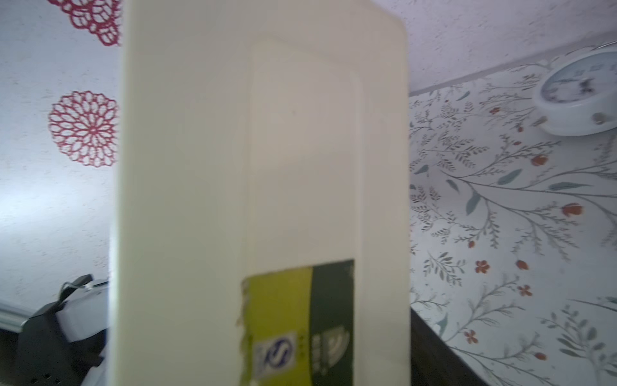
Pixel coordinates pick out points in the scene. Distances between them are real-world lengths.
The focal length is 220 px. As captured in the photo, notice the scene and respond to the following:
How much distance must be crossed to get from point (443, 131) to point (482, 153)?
113 millimetres

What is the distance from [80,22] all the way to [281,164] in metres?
0.75

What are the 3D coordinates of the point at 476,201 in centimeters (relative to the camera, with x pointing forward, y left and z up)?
(32.4, -25.7, -1.7)

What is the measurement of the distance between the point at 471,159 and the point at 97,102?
81.6 centimetres

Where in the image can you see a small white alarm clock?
(580, 97)

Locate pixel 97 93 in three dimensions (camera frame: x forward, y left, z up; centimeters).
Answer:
(52.0, 50.2, 21.5)

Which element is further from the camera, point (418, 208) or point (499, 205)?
point (418, 208)

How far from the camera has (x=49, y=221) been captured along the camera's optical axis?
1.809ft

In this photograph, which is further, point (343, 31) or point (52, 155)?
point (52, 155)

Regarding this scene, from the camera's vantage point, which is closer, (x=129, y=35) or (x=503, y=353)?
(x=129, y=35)

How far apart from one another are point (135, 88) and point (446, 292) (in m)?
0.37

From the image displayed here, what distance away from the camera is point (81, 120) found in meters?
0.52

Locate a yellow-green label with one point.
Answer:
(283, 318)

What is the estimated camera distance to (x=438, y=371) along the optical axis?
5.4 cm

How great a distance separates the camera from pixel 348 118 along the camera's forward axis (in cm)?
6.2

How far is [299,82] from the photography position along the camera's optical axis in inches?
2.21

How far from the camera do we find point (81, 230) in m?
0.57

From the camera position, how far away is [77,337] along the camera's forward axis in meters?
0.27

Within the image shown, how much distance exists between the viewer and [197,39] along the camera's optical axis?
0.156 feet
